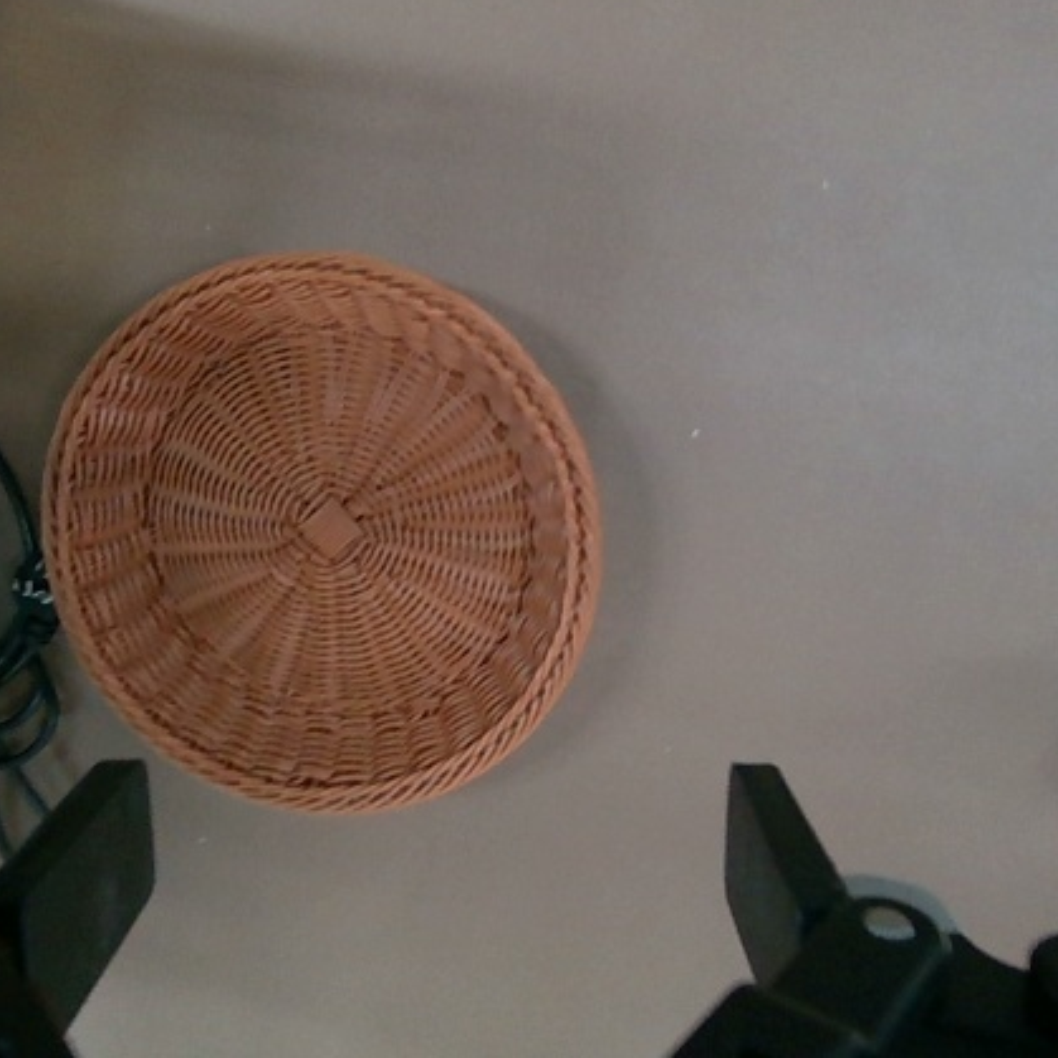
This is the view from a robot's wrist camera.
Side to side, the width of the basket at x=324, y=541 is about 29.0 centimeters.
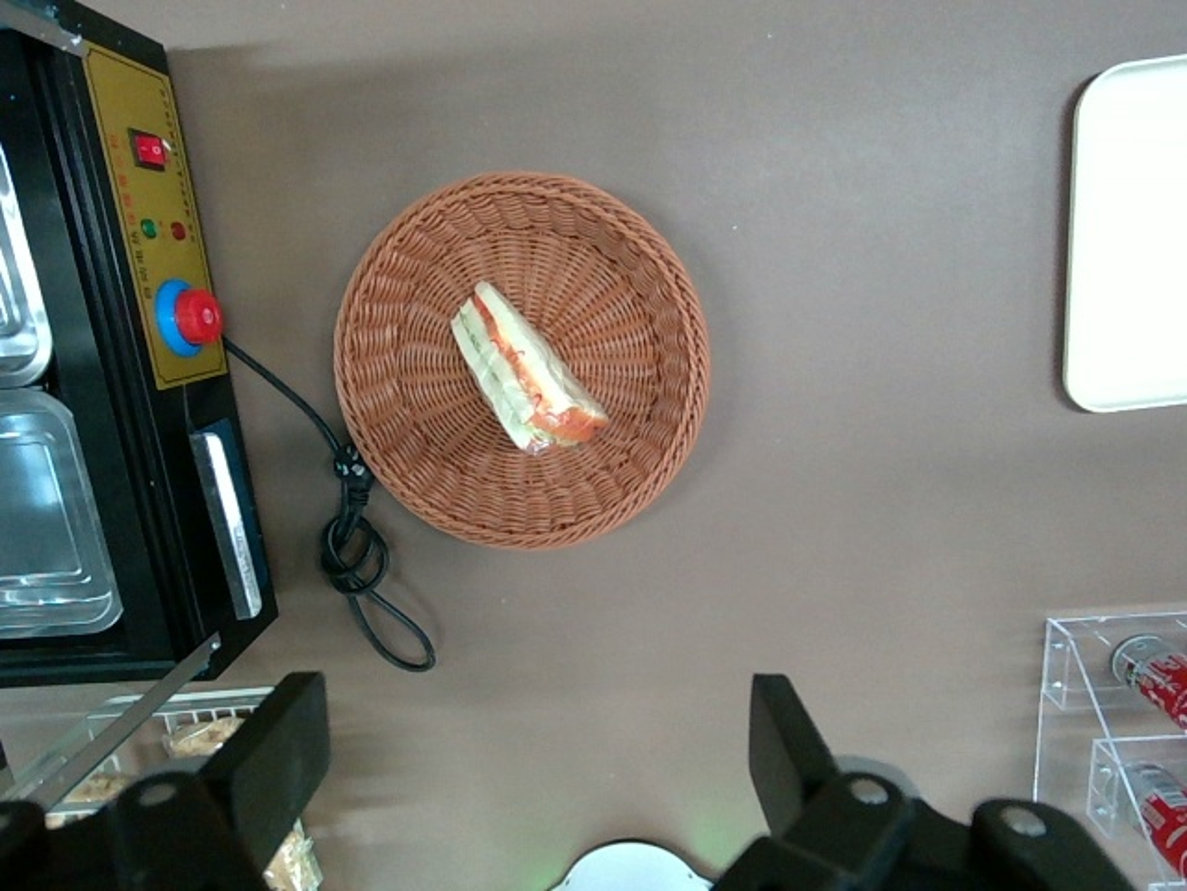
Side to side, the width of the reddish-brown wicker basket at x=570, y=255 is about 29.1 centimeters.
